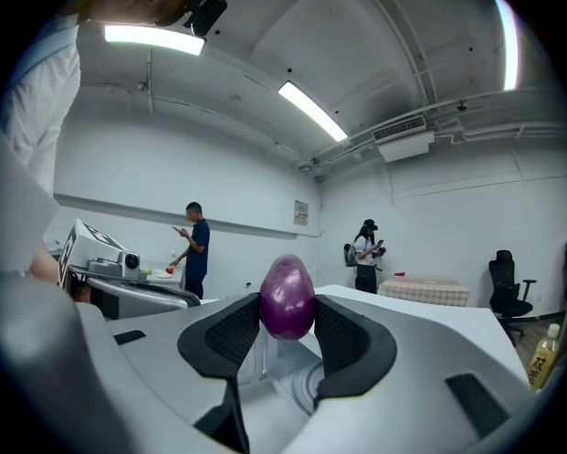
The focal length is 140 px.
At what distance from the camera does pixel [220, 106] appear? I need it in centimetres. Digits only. 178.4
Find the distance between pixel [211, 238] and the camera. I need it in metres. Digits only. 2.183
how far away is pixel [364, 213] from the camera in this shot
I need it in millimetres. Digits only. 2790
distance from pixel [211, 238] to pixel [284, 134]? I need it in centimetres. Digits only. 249.3
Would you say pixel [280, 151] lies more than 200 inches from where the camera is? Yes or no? no
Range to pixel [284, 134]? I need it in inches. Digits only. 101.2
